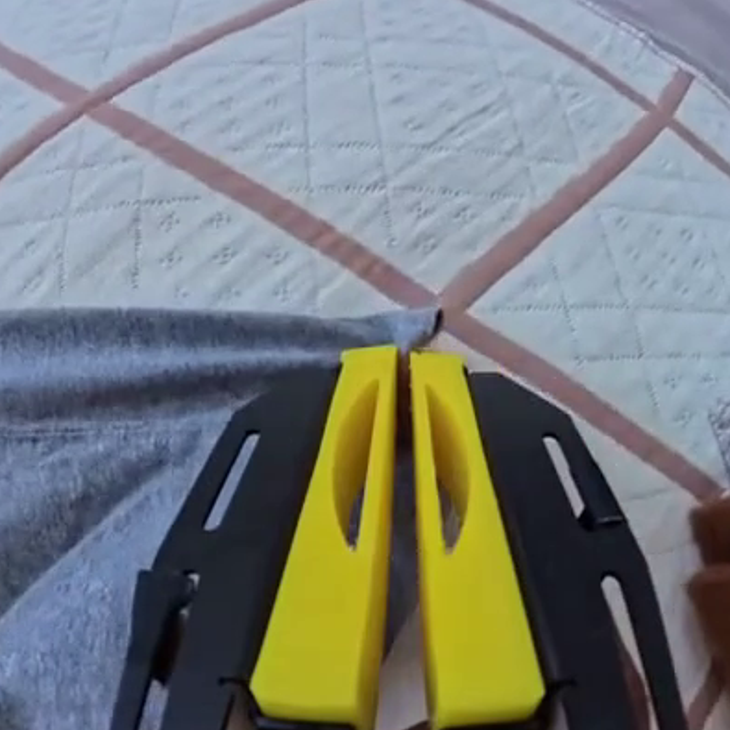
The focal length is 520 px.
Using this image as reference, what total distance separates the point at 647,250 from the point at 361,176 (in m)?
0.12

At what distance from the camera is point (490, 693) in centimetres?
5.6

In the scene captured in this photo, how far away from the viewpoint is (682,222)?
0.644ft

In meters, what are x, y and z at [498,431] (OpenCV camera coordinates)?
(0.025, 0.012, 0.096)

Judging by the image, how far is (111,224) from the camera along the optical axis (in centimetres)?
16.4

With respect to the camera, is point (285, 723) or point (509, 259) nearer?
point (285, 723)

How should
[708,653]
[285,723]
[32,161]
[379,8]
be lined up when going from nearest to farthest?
1. [285,723]
2. [708,653]
3. [32,161]
4. [379,8]

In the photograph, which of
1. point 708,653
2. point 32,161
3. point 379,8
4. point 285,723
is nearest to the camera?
point 285,723

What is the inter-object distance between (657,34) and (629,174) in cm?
16.0

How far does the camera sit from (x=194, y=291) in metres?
0.16

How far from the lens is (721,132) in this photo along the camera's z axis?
0.23 metres

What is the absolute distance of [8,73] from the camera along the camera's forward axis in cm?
18.5

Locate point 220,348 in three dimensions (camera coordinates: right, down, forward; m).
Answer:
(-0.043, -0.005, 0.152)

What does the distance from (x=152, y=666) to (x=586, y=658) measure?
0.198 feet

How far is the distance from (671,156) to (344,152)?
0.16 meters

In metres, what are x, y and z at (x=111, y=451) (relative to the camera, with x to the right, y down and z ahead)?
(-0.073, 0.023, 0.138)

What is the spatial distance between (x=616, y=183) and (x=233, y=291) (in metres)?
0.16

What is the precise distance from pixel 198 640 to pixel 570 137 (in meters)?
0.23

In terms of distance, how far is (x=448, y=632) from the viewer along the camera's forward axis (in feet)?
0.21

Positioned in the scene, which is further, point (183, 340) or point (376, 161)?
point (376, 161)

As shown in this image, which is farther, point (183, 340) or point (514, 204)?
point (514, 204)

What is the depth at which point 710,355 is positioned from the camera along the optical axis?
0.568ft

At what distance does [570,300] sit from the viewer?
6.79 inches
